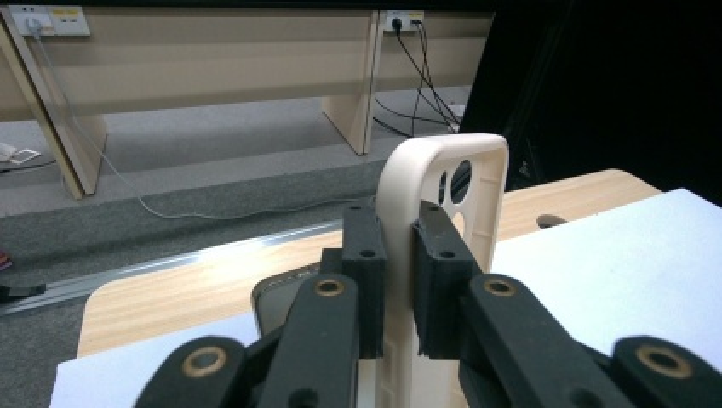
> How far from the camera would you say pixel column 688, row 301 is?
38.5 centimeters
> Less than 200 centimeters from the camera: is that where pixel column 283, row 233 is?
yes
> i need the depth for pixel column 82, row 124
151.0 centimeters
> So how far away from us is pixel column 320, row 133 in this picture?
202.1 centimeters
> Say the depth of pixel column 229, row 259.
41.8 centimeters
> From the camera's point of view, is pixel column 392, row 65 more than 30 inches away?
yes
